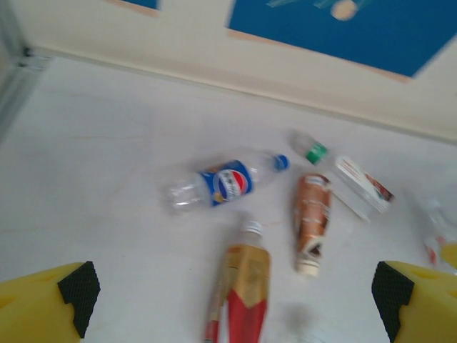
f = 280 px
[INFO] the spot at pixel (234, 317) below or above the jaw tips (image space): below
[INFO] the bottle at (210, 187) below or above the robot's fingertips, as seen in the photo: above
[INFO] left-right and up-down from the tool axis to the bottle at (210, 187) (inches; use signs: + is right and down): -1.3, 5.3
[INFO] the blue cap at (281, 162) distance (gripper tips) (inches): 16.6
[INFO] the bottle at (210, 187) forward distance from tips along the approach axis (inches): 12.0
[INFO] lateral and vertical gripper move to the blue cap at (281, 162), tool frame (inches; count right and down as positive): 3.5, 5.2
